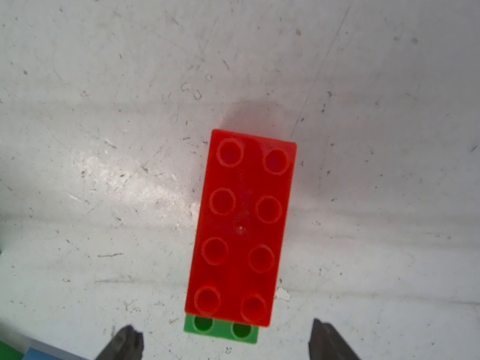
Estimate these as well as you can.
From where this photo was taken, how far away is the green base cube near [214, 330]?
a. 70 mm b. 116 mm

b

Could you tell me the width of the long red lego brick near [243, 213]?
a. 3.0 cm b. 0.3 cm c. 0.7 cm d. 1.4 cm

a

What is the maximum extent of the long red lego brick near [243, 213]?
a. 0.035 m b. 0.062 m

b

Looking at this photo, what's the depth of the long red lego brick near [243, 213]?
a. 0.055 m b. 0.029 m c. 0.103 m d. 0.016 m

c

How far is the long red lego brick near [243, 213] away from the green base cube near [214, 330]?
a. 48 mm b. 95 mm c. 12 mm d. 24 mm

a

